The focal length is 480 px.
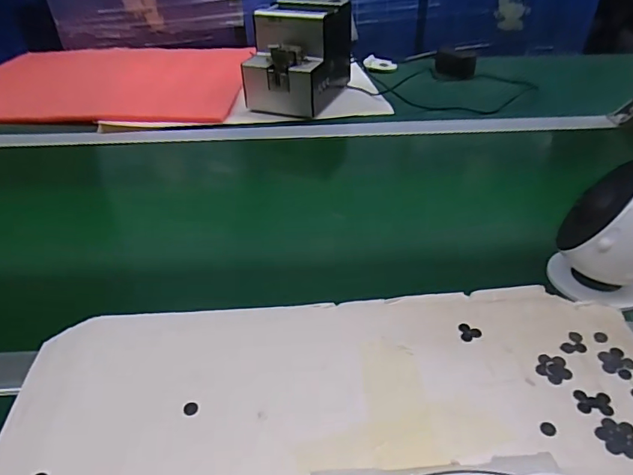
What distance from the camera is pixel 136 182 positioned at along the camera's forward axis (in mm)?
1296

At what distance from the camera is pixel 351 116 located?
79.2cm

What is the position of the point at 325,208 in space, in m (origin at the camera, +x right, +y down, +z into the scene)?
(0.025, -0.077, 1.292)

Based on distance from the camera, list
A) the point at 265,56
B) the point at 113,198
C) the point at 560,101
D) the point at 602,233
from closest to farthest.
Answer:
the point at 602,233 → the point at 265,56 → the point at 560,101 → the point at 113,198

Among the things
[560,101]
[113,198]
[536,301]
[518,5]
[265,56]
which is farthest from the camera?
[113,198]

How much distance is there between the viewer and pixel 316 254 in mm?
1312

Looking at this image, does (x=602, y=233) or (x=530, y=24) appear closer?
(x=602, y=233)

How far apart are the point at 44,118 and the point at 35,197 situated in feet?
1.460

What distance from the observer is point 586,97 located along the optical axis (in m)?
0.906

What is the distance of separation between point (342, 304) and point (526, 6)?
1.013 metres

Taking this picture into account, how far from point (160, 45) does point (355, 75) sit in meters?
0.481

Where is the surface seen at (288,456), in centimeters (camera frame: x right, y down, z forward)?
(-1.9, 14.7, 31.6)

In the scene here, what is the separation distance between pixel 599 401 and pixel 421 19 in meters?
0.980

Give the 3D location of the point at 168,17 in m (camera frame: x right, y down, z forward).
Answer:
(-0.327, -0.485, 1.064)

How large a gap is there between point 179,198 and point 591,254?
1153 mm

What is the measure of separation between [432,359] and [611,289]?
0.205 m

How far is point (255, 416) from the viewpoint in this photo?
342 millimetres

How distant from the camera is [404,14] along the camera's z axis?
1099 mm

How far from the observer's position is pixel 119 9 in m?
1.051

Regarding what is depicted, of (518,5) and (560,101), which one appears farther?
(518,5)

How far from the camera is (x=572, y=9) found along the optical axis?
1.116 meters

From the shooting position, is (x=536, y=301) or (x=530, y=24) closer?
(x=536, y=301)

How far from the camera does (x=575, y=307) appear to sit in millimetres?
422
